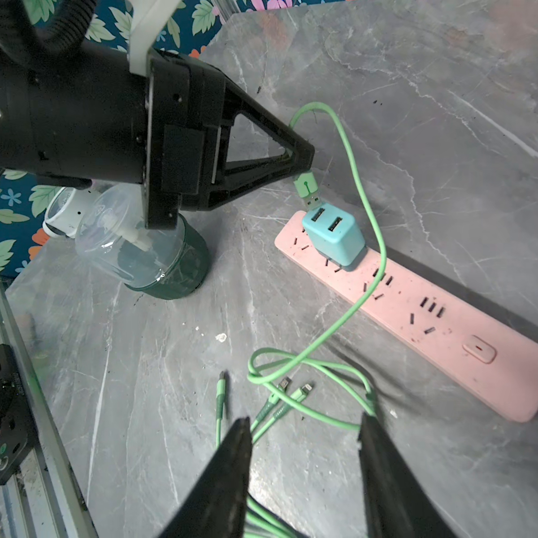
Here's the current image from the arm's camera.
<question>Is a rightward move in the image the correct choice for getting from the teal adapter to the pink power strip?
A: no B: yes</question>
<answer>B</answer>
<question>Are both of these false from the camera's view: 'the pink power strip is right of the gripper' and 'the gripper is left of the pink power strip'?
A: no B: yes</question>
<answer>A</answer>
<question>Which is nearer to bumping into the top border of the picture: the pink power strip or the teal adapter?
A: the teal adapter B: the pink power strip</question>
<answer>A</answer>
